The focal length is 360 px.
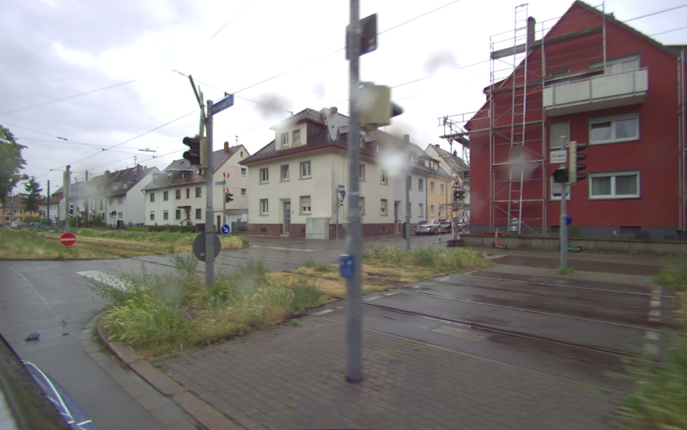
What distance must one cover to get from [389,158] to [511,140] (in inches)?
592

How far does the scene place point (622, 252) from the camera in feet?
49.9

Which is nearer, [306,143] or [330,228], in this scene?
[330,228]

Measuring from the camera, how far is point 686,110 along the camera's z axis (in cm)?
1597

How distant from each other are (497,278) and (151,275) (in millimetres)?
8938

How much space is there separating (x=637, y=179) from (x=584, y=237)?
3.43 m

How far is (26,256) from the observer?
14.3 metres

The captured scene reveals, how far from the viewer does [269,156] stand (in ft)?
103

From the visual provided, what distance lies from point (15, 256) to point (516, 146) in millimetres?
23080

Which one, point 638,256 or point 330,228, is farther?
point 330,228

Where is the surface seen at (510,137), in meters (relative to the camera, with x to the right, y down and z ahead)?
(9.77, -4.19, 20.22)

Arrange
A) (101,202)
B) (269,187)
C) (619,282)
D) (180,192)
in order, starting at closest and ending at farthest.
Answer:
(619,282) < (269,187) < (180,192) < (101,202)

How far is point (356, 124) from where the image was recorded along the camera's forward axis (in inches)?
130

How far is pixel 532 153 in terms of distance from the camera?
19.5 m

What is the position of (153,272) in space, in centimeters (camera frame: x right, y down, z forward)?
(-524, 163, 1013)

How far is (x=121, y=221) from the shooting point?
6580cm

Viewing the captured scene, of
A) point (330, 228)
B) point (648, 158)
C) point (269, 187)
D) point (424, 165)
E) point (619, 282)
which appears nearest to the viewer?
point (619, 282)

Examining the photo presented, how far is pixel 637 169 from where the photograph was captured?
17.0 m

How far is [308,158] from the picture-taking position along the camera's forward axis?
28.4m

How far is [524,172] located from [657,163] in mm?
5509

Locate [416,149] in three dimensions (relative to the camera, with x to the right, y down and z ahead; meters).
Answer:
(10.83, -8.66, 49.40)

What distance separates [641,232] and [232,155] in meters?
43.0

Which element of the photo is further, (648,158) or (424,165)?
(424,165)
